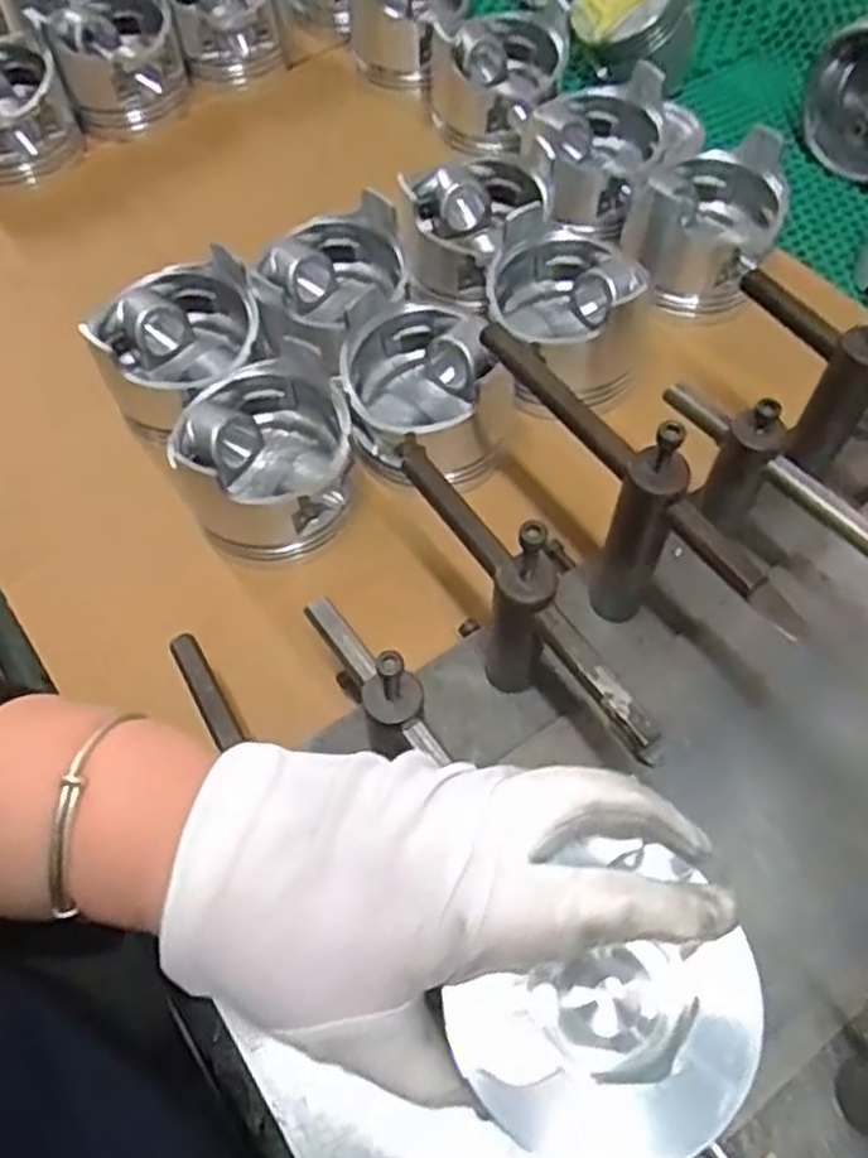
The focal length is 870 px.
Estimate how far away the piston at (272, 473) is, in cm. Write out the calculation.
Endpoints: (261, 361), (261, 562)
True size ≈ 10.4 cm
Size in pixels = 562 - 361 = 201 px
Depth = focal length · true size / size in pixels = 870 · 10.4 / 201 = 45.0 cm
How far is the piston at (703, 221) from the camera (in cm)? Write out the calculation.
Endpoints: (704, 151), (703, 318)
True size ≈ 9.7 cm
Size in pixels = √((704 - 703)² + (318 - 151)²) = 167 px
Depth = focal length · true size / size in pixels = 870 · 9.7 / 167 = 50.5 cm
